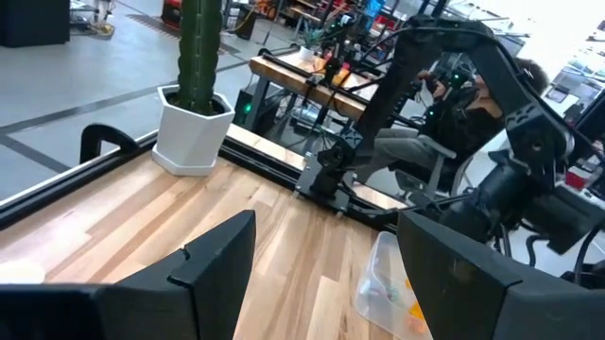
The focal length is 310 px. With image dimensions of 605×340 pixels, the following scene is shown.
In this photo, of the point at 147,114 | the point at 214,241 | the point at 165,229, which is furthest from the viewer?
the point at 147,114

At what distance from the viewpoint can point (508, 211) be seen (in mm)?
449

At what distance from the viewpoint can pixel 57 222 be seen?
1.383ft

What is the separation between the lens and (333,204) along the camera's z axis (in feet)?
2.246

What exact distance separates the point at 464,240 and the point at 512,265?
0.58 inches

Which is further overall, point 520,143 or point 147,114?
point 147,114

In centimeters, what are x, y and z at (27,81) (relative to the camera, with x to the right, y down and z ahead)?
(-206.6, -67.8, 226.1)

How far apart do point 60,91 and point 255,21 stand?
331.4 cm

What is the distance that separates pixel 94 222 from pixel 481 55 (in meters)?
0.641

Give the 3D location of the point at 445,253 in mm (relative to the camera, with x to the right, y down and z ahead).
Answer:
(36, 21, 77)

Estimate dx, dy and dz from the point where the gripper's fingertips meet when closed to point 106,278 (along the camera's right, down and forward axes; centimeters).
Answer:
(-26.1, 11.5, 27.4)

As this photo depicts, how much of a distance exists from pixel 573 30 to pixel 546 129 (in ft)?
15.405

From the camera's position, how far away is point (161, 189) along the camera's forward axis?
21.86 inches

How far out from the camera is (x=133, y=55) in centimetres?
345.2

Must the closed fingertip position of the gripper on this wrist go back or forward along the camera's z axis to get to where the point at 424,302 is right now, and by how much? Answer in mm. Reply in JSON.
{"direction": "back", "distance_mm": 21}

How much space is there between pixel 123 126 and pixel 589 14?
5.093 m

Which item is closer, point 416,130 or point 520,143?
point 520,143

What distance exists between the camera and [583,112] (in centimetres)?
52.4

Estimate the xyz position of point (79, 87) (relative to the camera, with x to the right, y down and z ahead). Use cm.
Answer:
(-183.3, -69.4, 247.0)

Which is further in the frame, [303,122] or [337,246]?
[303,122]

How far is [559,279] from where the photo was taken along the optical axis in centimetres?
6.2

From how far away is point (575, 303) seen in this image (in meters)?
0.046

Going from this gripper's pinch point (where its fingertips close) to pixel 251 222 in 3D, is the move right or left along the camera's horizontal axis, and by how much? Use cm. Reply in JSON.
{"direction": "left", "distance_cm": 2.7}

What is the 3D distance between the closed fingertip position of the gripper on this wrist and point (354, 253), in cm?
52.5

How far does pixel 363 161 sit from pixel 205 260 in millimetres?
606

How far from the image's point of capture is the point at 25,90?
7.094ft

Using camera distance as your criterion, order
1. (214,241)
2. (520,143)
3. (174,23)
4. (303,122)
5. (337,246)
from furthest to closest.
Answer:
(174,23) → (303,122) → (337,246) → (520,143) → (214,241)
